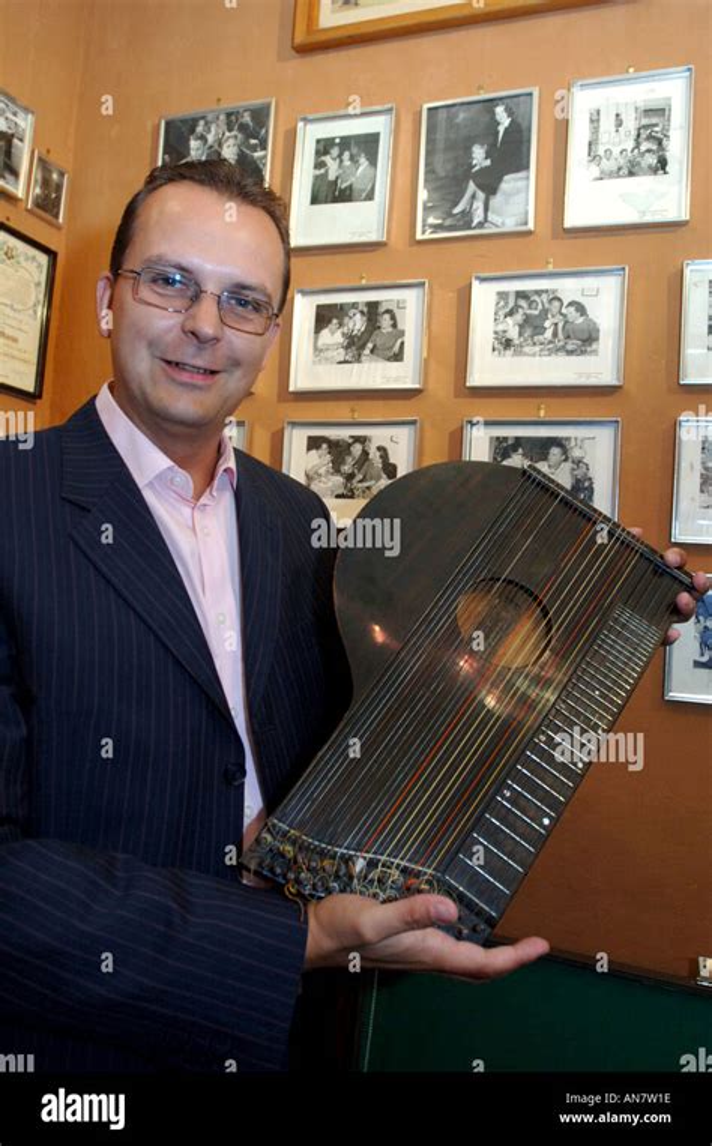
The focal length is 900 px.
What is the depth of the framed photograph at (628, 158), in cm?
208.2
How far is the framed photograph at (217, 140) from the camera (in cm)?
248.6
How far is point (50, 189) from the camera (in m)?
2.549
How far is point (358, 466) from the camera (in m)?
2.289
